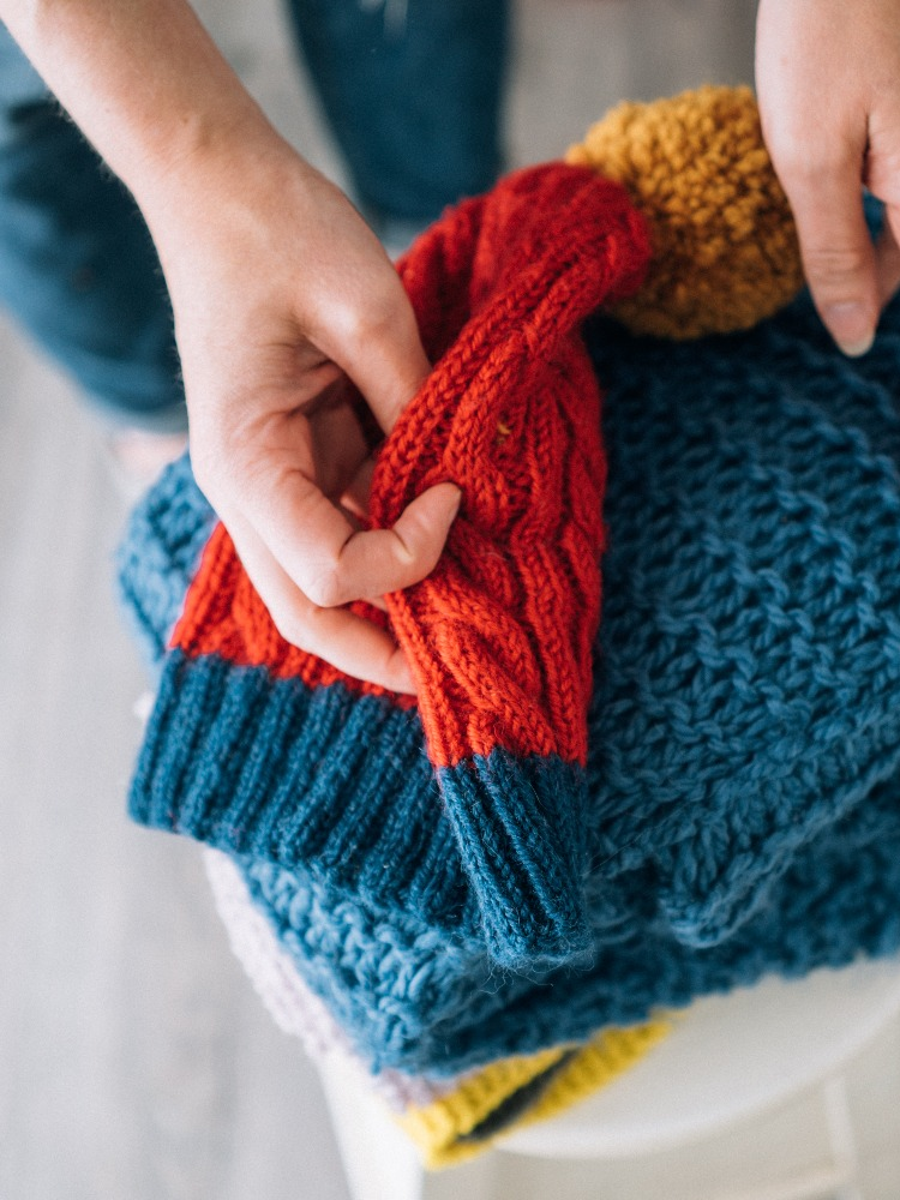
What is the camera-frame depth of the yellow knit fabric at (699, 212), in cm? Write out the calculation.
Opposite edges: (656, 100), (726, 333)
Actual size across the line of sight ≈ 11.4 cm
Size in the image = √((726 - 656)² + (333 - 100)²) = 243 px
Focal length ≈ 1220 px
Depth = focal length · actual size / size in the image = 1220 · 11.4 / 243 = 57.2 cm
